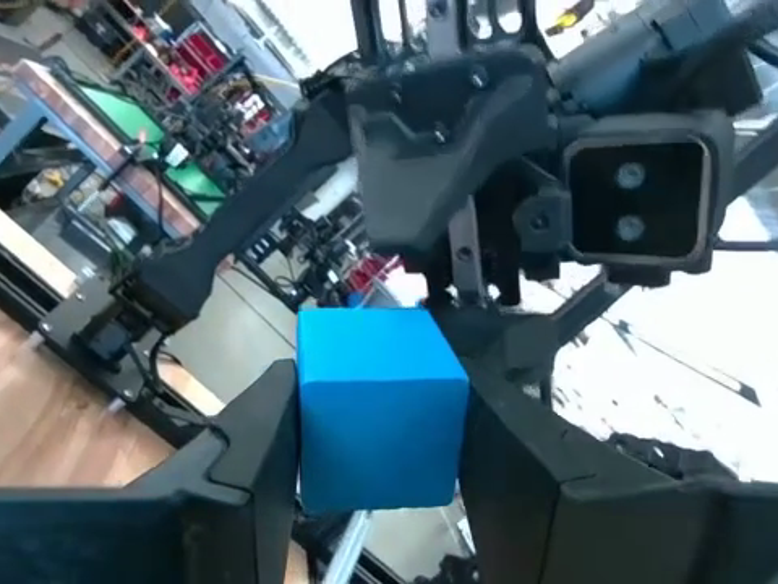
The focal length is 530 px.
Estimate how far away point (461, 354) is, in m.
0.168
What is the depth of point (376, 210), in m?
0.131
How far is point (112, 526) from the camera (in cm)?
3.5
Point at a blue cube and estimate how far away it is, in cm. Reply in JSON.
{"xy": [381, 407], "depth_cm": 9.3}
